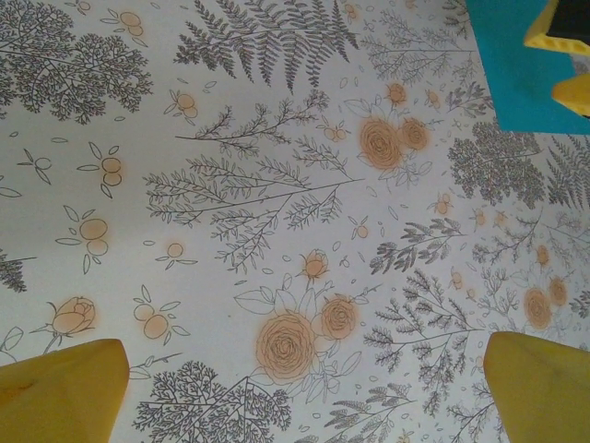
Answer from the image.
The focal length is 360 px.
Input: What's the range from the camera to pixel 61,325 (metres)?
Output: About 0.174 metres from the camera.
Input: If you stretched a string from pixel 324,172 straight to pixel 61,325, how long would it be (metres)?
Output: That's roughly 0.183 metres.
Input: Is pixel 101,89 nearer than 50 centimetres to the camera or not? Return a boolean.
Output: true
